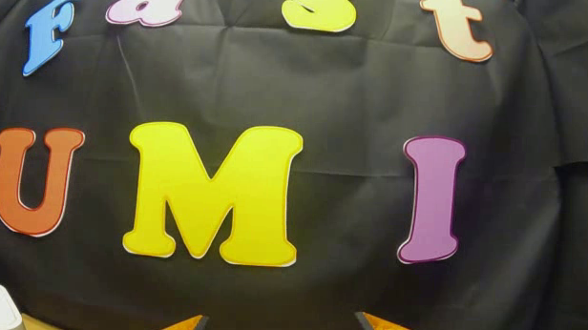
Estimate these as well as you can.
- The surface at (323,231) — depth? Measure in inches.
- 21.8 inches.
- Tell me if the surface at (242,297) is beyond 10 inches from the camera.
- Yes.
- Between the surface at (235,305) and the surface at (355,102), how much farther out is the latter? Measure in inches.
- 3.4 inches.
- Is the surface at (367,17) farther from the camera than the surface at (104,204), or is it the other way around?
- The surface at (367,17).
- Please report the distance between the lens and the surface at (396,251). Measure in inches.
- 21.9 inches.
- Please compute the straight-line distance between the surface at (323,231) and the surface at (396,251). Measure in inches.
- 6.2 inches.
